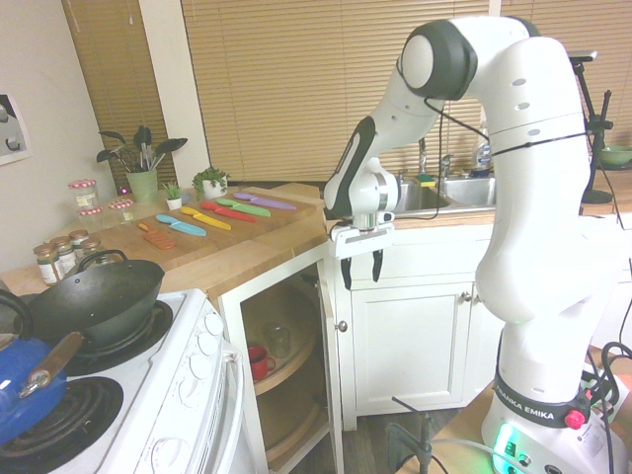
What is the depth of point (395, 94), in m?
0.683
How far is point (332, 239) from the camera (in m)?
0.996
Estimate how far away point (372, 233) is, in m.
1.043
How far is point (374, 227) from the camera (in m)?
1.039
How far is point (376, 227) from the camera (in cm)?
103.8
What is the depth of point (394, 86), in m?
0.679
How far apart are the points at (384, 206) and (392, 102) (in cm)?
26.6
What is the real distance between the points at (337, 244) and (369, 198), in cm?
16.7
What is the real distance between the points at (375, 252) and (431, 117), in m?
0.457
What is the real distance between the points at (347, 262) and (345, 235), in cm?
7.8
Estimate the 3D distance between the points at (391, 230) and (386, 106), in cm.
42.3
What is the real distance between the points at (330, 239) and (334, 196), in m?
0.173
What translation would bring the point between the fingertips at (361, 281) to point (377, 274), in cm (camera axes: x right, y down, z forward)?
4.5, -2.1, 0.8
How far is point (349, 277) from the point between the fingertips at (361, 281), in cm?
6.0
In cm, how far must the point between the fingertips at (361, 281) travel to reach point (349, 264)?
8.6
